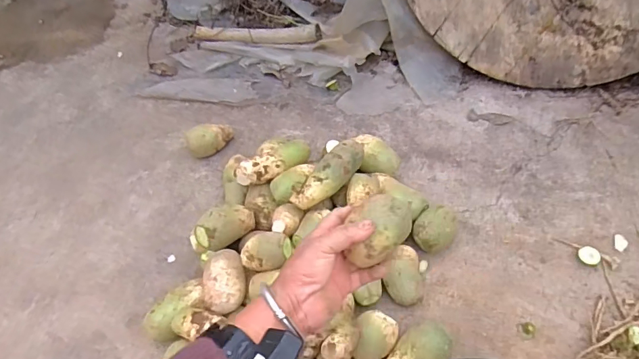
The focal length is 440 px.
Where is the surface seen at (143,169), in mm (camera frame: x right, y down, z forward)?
(-383, -22, 967)

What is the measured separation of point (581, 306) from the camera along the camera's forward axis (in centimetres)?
73.6

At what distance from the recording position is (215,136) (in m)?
0.947

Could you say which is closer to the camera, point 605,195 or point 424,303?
point 424,303

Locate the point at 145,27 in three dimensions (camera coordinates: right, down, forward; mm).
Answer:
(-484, -424, 1233)

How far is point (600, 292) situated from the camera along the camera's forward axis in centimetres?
74.7

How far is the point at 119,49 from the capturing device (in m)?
1.193

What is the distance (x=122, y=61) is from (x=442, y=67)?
0.820 m

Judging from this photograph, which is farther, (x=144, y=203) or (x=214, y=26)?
(x=214, y=26)

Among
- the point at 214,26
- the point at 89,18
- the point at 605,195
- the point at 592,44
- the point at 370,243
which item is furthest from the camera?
the point at 89,18

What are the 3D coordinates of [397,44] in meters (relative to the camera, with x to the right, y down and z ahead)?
(0.183, -0.317, 1.028)

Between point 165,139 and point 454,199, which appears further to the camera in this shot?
point 165,139

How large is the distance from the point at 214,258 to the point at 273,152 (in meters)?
0.221

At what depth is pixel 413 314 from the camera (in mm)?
761

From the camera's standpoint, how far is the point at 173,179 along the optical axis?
95.4 centimetres

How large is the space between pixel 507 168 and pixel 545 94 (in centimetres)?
23.6

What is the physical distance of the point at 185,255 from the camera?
85.4 cm

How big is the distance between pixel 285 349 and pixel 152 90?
0.926m

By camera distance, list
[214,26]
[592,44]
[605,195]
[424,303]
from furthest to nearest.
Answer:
1. [214,26]
2. [592,44]
3. [605,195]
4. [424,303]

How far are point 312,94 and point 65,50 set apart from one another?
69.8cm

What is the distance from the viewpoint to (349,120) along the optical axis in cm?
100.5

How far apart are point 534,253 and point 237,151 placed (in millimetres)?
633

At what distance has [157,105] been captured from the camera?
1.067 m
